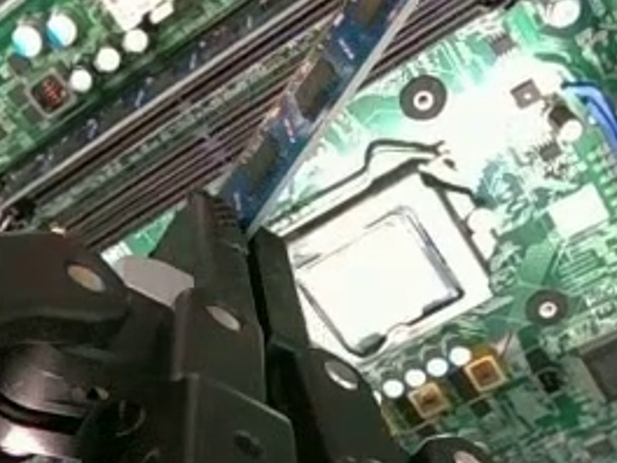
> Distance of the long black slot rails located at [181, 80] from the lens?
22.1 cm
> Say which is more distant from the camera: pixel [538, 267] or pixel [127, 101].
pixel [538, 267]
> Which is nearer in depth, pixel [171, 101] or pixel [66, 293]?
pixel [66, 293]
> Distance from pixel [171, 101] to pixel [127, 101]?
1.9 cm
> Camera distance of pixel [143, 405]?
10.8 cm
